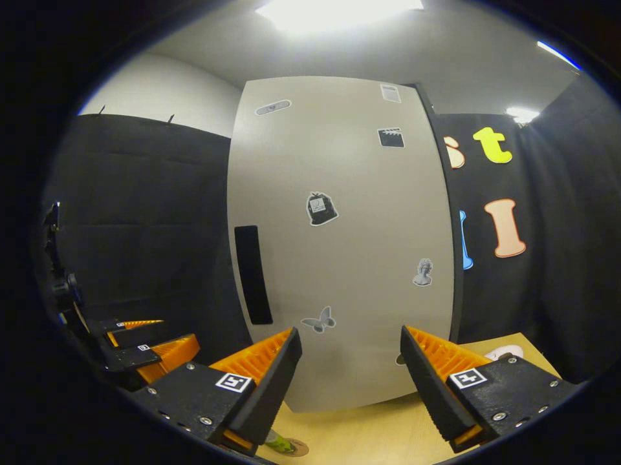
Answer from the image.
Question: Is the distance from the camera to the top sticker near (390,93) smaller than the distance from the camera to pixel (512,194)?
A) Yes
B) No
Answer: A)

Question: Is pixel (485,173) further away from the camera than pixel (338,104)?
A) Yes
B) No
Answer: A)

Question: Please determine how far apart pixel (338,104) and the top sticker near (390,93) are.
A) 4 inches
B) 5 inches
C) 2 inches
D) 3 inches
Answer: B)

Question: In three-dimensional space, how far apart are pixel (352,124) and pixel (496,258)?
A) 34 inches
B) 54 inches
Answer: A)

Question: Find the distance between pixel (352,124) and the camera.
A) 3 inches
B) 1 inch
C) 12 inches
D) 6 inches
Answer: C)

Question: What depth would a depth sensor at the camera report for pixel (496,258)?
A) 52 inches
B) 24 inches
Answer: B)

